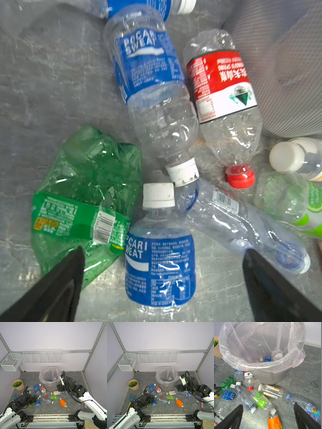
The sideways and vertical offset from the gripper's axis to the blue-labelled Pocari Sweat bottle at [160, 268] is 0.00 m right and 0.05 m down.
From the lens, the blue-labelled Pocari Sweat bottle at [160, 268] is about 0.14 m away.
